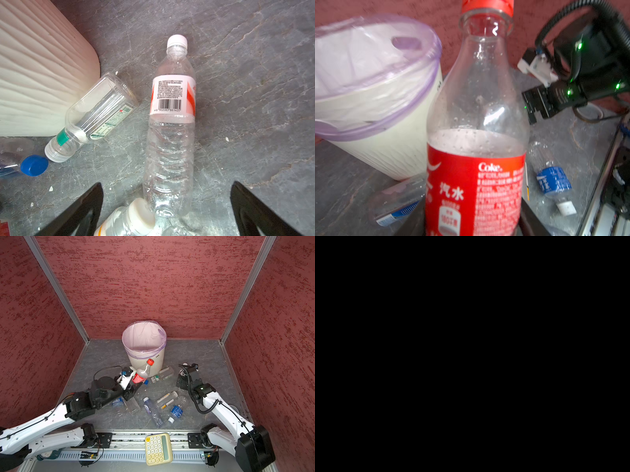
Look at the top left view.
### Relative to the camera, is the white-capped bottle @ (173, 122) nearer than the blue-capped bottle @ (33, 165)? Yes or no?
Yes

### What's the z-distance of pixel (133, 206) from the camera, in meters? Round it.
Roughly 0.18 m from the viewpoint.

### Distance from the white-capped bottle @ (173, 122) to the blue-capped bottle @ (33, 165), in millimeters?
243 mm

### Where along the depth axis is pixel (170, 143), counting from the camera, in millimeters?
I'd estimate 160 mm.

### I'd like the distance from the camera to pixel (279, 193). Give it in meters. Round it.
Roughly 0.16 m from the viewpoint.

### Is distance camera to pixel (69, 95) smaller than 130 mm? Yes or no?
No

